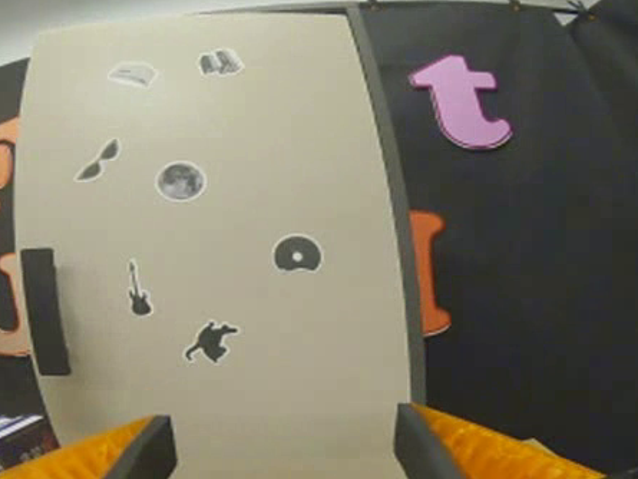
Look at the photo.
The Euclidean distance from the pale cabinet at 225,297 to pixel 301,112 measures 9 in.
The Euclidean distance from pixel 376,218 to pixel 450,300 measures 20 in.
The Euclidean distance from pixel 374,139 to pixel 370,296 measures 7 in.
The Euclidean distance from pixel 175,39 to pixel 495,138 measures 29 in.
